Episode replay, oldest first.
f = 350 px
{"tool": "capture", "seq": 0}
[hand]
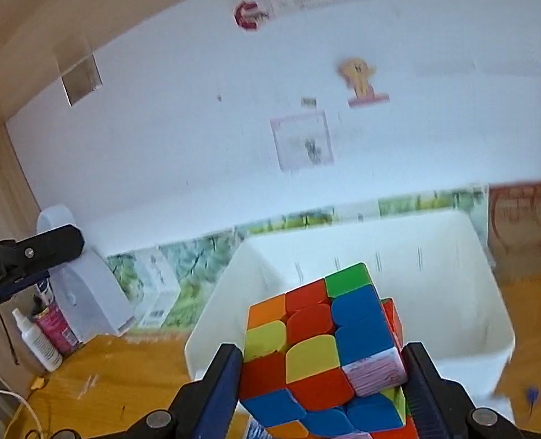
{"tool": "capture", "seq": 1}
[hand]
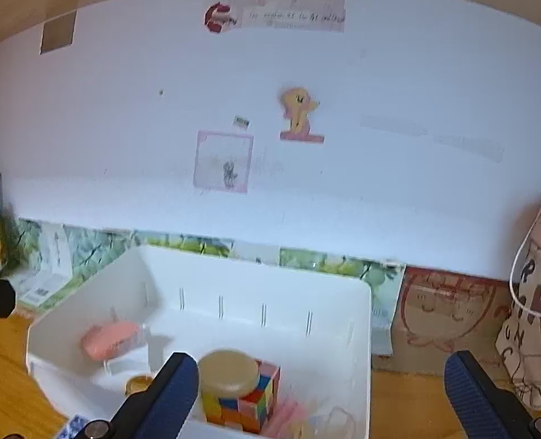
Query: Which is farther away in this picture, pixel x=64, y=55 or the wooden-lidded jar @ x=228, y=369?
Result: pixel x=64, y=55
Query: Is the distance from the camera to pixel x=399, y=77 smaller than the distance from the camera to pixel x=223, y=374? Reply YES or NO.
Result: NO
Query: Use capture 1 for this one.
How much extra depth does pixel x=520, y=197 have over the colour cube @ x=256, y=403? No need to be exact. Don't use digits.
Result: ten centimetres
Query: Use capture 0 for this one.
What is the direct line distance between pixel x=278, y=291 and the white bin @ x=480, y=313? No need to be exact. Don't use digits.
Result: thirty centimetres
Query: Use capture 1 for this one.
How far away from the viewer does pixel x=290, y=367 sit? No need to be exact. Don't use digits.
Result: thirty-seven centimetres
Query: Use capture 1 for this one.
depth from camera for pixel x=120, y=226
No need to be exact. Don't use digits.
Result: forty-eight centimetres
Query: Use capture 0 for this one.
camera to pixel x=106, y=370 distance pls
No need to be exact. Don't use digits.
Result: forty-eight centimetres
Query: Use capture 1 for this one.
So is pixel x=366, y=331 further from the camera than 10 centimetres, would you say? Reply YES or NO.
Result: YES
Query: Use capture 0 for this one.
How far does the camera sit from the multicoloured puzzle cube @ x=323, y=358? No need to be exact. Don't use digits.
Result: ten centimetres
